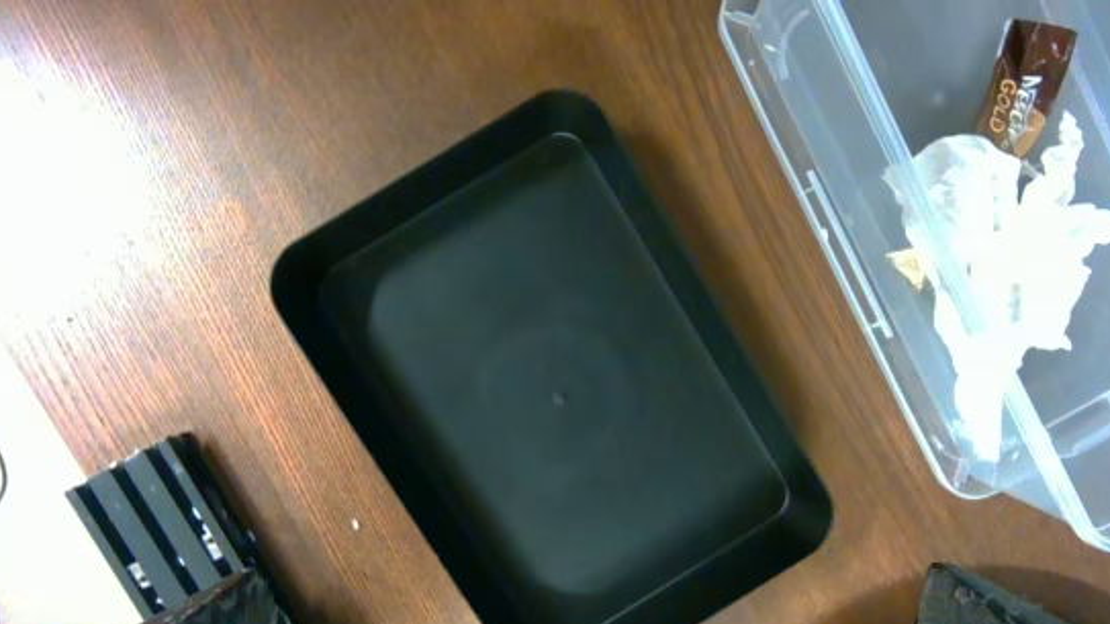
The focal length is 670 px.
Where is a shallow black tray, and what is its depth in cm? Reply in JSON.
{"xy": [493, 303], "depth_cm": 36.2}
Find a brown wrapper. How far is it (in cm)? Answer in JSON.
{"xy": [1035, 54], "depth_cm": 35.4}
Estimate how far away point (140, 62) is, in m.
0.342
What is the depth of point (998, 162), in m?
0.339
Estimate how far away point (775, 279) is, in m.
0.374
